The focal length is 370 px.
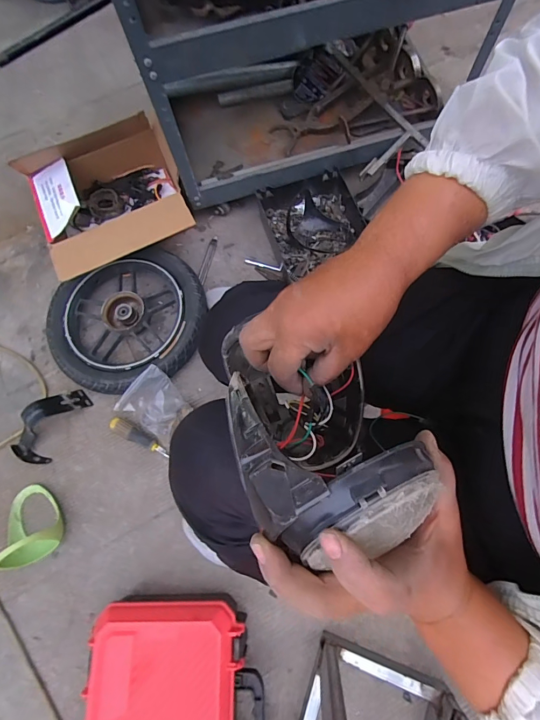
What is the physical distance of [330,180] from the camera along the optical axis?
91.6 centimetres

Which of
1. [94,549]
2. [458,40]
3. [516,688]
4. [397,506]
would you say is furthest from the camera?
[458,40]

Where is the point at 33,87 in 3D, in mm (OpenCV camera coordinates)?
(-690, -798, 1094)

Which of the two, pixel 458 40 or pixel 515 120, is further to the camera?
pixel 458 40

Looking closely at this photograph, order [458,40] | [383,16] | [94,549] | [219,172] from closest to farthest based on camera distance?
[383,16], [94,549], [219,172], [458,40]

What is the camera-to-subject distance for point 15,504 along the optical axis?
2.659 feet

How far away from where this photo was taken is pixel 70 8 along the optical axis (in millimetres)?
1229

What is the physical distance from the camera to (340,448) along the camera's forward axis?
1.127ft

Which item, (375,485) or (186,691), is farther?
(186,691)

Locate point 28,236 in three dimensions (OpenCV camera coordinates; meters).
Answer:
(-0.647, -0.332, 1.011)

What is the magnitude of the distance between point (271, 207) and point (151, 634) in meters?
0.931

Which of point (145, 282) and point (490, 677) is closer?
point (490, 677)

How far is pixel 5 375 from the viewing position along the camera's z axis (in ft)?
2.965

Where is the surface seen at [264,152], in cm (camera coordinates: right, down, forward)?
(-1.2, -53.9, 95.1)

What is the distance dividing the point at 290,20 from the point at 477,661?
0.814 metres

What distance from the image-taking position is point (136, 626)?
2.137 feet

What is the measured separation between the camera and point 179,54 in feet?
1.888

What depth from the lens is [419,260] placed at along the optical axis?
0.253 meters

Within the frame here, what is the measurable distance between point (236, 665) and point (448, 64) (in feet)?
5.234

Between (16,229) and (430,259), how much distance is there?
3.685ft

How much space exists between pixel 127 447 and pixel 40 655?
41.4 centimetres

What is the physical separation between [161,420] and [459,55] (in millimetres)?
1355

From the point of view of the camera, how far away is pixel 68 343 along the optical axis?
84.2 centimetres
